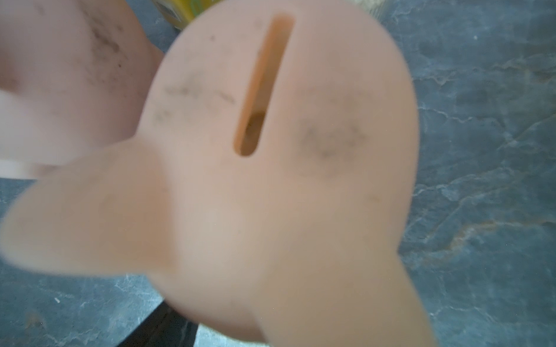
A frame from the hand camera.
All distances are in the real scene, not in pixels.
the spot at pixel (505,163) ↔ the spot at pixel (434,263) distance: 73 mm
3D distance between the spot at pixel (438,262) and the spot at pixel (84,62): 218 mm
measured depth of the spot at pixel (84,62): 90 mm
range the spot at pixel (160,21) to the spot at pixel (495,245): 287 mm
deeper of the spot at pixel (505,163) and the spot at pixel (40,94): the spot at pixel (505,163)
